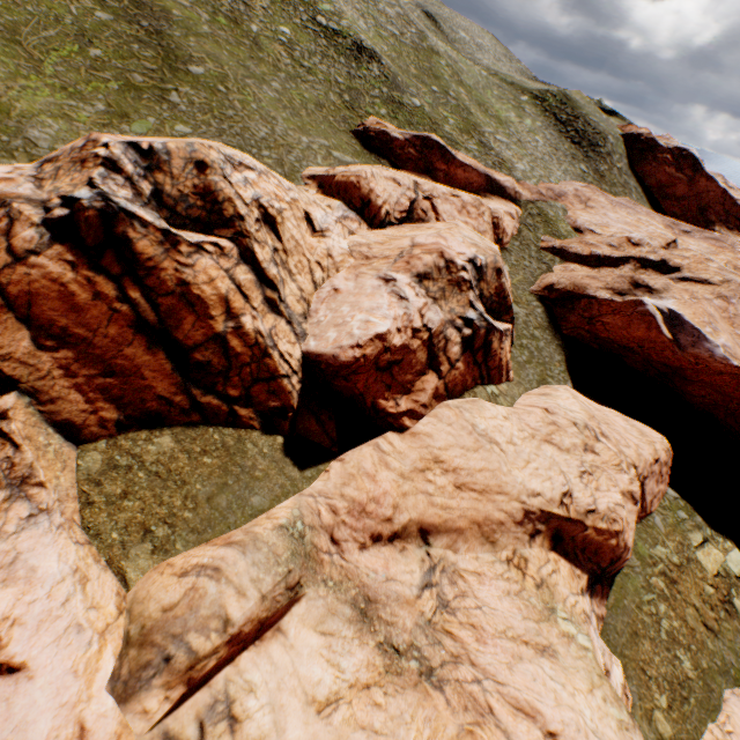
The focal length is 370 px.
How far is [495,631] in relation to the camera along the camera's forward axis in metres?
13.7

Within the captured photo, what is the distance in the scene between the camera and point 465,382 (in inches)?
833

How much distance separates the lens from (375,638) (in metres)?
13.1

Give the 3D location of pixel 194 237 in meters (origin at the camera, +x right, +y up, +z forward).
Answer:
(-7.25, 5.48, 15.32)

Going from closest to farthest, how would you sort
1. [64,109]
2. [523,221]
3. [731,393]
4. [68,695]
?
1. [68,695]
2. [64,109]
3. [731,393]
4. [523,221]

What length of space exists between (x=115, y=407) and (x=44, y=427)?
2.15 m

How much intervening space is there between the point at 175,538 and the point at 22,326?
29.8 ft

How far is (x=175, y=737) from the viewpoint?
10.0 metres

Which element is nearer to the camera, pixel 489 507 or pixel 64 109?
pixel 489 507

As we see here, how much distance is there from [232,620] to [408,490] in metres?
8.25

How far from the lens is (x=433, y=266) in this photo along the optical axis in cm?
2086

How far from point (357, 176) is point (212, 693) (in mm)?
27805

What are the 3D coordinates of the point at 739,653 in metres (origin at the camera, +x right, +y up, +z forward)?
(20.86, -16.03, 20.89)

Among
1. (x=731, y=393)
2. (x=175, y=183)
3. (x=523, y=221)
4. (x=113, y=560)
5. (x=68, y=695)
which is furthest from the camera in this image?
(x=523, y=221)

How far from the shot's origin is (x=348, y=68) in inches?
1506

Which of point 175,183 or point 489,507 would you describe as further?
point 489,507

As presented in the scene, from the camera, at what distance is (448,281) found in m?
20.6

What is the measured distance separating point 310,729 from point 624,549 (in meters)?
16.2

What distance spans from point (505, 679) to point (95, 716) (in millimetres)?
11866

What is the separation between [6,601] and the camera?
34.9ft

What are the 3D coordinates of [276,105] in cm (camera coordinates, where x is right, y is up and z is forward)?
(-758, 2152, 3014)

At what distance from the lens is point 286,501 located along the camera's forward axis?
15.8 m

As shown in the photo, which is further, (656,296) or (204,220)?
(656,296)
